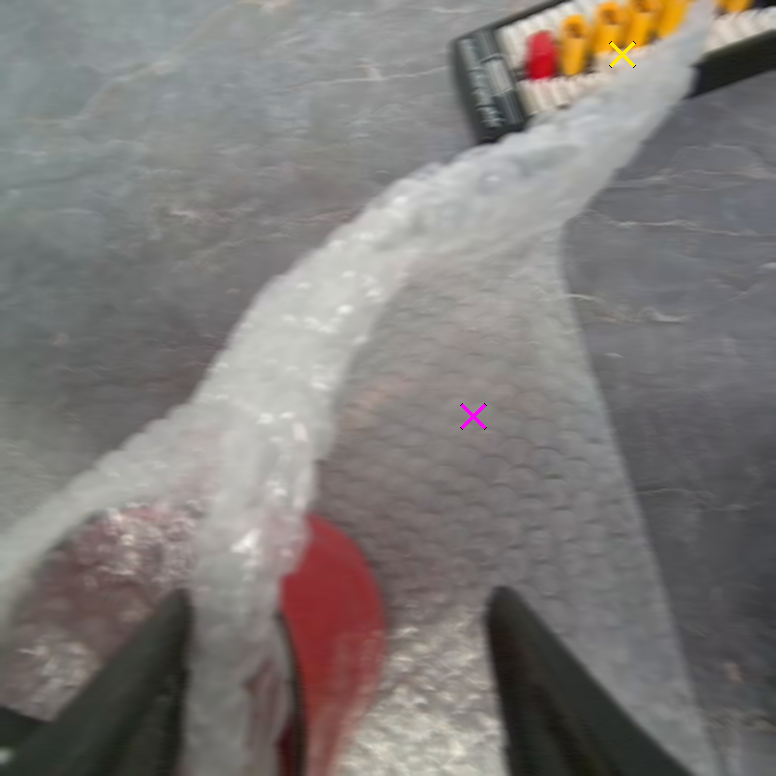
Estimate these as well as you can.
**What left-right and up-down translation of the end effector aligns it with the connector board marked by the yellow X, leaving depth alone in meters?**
Right by 0.127 meters, up by 0.122 meters.

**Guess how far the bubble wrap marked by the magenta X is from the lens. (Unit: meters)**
0.186 meters.

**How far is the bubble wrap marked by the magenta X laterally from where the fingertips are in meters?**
Right by 0.054 meters.

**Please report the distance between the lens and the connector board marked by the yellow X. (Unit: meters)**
0.201 meters.

